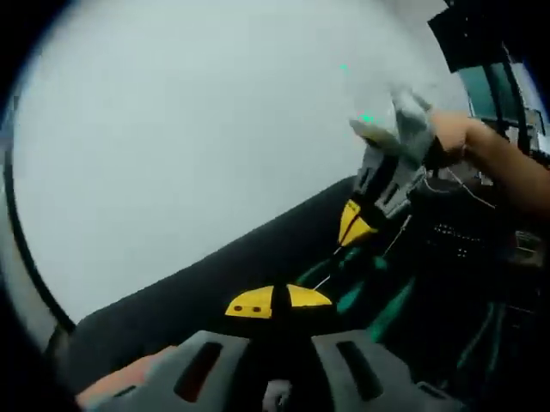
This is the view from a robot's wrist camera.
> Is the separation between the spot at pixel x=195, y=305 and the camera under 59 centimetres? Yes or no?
yes
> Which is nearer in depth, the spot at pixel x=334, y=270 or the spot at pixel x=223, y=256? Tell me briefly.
That would be the spot at pixel x=334, y=270.
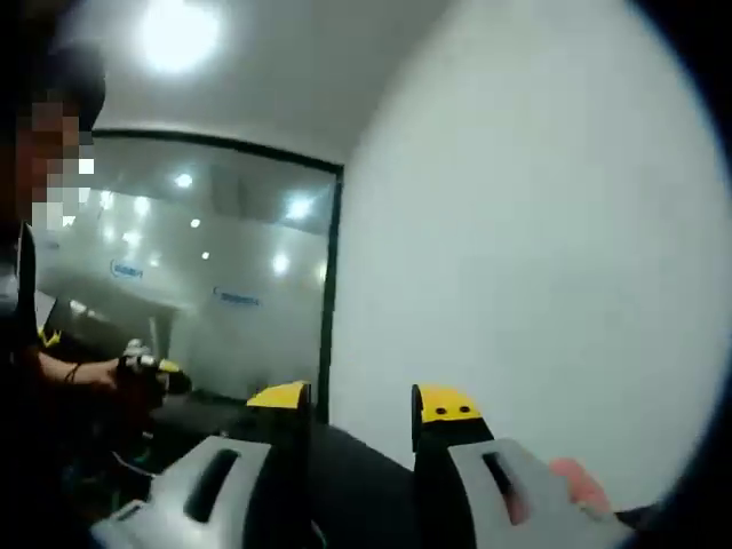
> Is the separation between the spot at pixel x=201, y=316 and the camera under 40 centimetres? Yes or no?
no
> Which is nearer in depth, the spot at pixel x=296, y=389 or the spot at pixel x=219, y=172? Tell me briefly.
That would be the spot at pixel x=296, y=389.
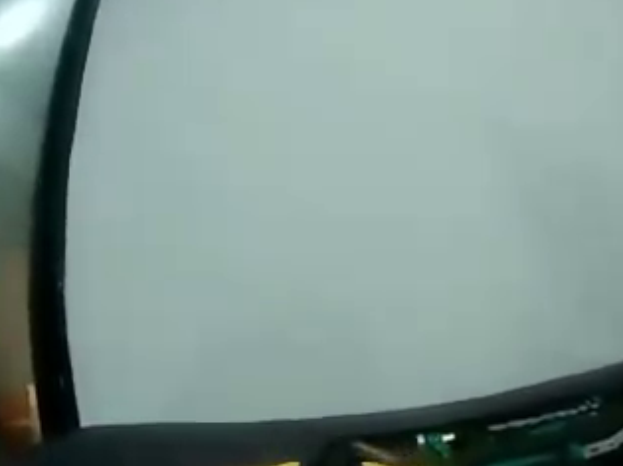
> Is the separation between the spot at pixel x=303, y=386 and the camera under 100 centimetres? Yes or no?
yes
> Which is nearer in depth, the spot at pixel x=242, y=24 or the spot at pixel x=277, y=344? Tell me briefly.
That would be the spot at pixel x=277, y=344.
